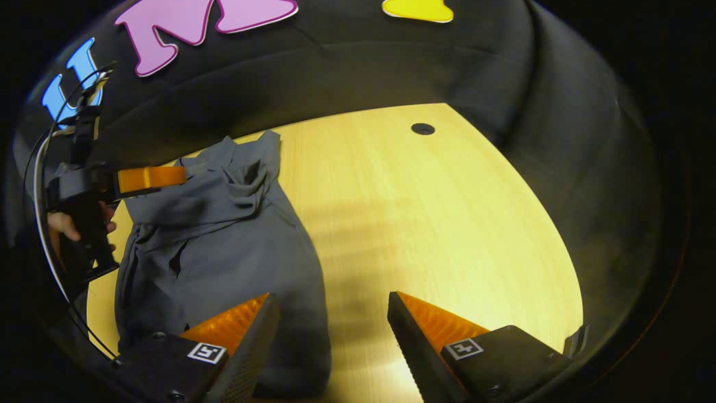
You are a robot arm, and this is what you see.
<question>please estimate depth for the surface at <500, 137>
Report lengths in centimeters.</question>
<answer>56.6 centimeters</answer>
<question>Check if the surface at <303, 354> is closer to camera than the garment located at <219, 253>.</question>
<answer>yes</answer>
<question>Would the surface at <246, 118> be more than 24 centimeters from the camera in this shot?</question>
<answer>yes</answer>
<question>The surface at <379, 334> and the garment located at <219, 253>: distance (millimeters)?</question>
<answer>266 millimeters</answer>
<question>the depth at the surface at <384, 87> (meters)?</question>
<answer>0.469 meters</answer>
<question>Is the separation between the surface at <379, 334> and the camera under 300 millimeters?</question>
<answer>yes</answer>
